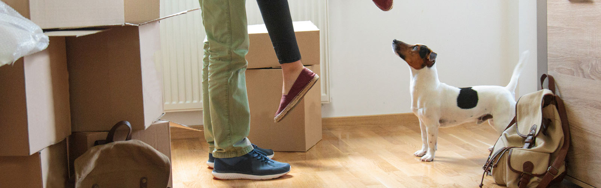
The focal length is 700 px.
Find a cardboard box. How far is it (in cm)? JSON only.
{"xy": [115, 78], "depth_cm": 217.3}
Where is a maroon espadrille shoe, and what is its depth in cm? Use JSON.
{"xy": [296, 93], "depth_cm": 237.6}
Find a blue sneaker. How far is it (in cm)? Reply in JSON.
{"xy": [249, 167], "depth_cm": 261.3}
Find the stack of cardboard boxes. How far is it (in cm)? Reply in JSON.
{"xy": [271, 92], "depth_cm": 312.0}
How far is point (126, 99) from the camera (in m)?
2.180
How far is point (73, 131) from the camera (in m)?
2.171
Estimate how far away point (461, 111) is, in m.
2.923
